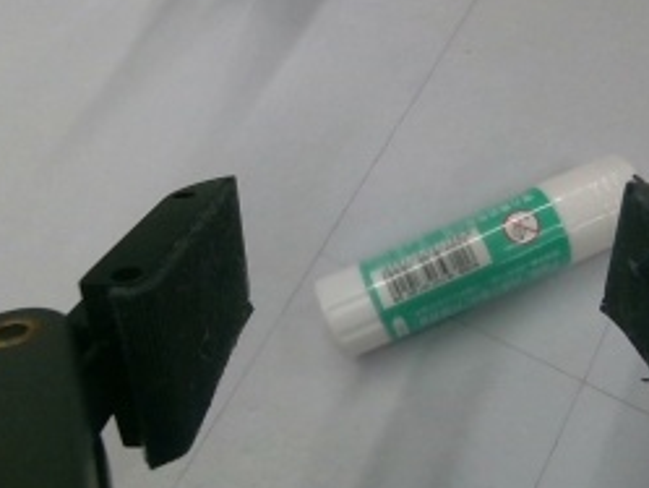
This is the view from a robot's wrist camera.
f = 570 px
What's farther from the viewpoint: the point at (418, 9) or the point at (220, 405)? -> Looks like the point at (418, 9).
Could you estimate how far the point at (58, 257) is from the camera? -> The point at (58, 257) sits about 21.9 centimetres away.
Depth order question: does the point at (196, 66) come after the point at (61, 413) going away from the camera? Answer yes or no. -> Yes.
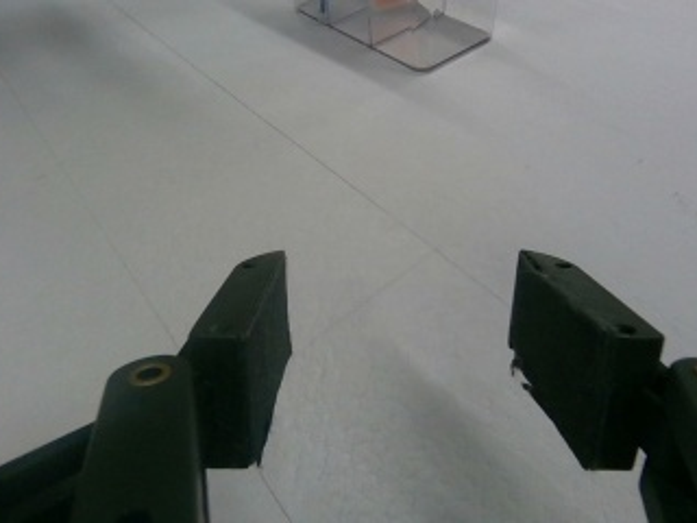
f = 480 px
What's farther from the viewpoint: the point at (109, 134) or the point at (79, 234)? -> Looks like the point at (109, 134).
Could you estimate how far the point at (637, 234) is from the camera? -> The point at (637, 234) sits about 17.3 centimetres away.
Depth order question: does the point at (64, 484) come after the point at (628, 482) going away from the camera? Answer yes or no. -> No.
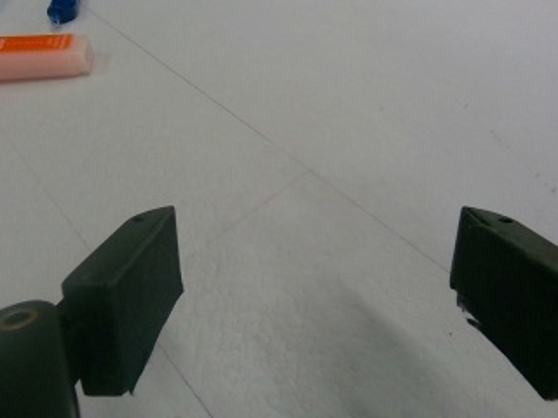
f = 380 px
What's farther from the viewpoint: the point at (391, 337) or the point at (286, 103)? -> Looks like the point at (286, 103).
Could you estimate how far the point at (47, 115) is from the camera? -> The point at (47, 115) sits about 19.6 centimetres away.
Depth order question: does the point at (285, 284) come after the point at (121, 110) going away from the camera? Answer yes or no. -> No.
